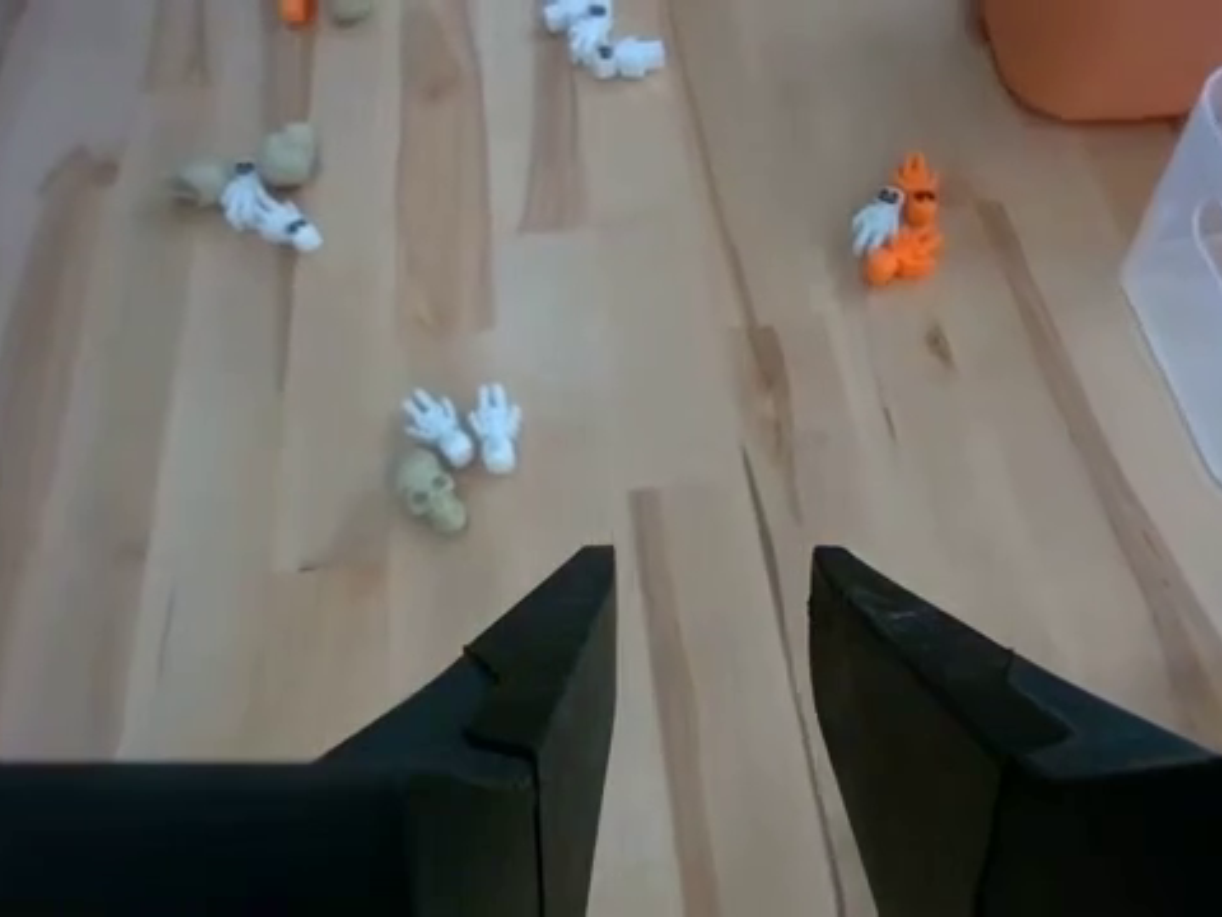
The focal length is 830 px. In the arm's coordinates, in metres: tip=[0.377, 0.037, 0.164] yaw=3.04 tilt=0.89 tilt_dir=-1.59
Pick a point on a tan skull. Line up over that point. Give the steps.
Tan skull: at (434, 487)
Where the gripper would land: (737, 787)
Gap right in the picture ~ -0.101 m
Gap up in the picture ~ 0.096 m
Picture right, in the arm's axes = (cos(yaw), sin(yaw)) = (cos(3.04), sin(3.04)) = (-0.995, 0.101)
Picture up, in the arm's axes = (-sin(yaw), cos(yaw)) = (-0.101, -0.995)
Move = gap right * picture right + gap up * picture up = -0.101 * (-0.995, 0.101) + 0.096 * (-0.101, -0.995) = (0.091, -0.106) m
New position = tip + move = (0.377, 0.037) + (0.091, -0.106) = (0.468, -0.069) m
Length of the move = sqrt(0.091**2 + (-0.106)**2) = 0.140 m
Lined up before the move (within 0.02 m)? 0.140 >= 0.02, so no
